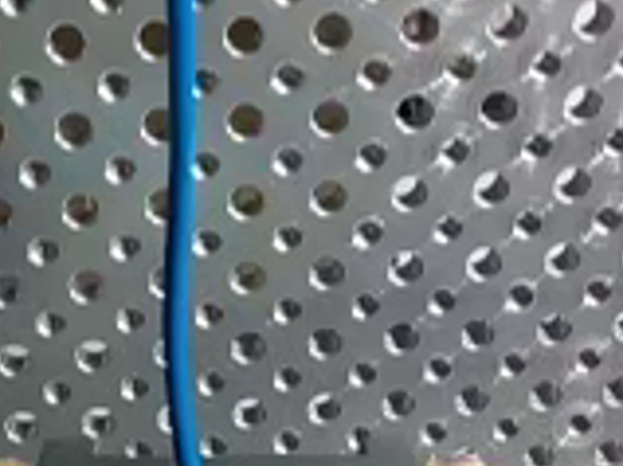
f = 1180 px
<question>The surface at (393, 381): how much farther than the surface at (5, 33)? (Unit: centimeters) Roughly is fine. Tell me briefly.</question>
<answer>About 5 cm further away.</answer>
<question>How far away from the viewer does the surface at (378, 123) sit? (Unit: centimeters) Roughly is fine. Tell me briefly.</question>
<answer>I'd say 28 cm.</answer>
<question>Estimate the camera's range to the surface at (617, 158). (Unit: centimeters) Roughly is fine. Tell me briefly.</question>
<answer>It's roughly 29 cm from the lens.</answer>
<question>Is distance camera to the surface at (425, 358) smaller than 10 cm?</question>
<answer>no</answer>
